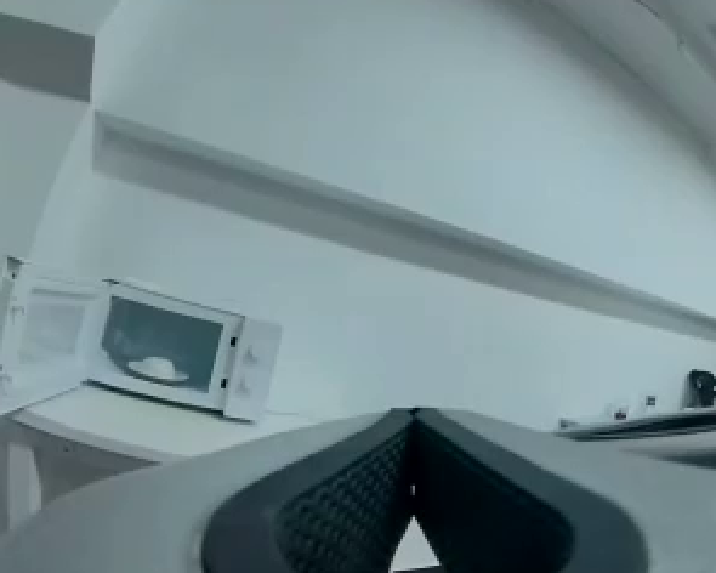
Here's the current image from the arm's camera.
nearest to cam (the surface at (513,195)|the surface at (651,379)): surface at (513,195)
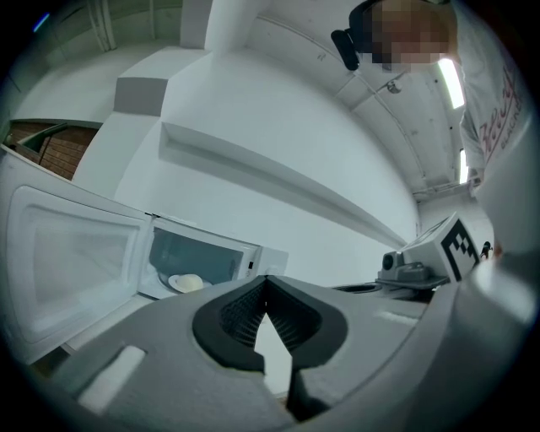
nearest to cam (the surface at (249,245)|the surface at (204,182)): surface at (249,245)
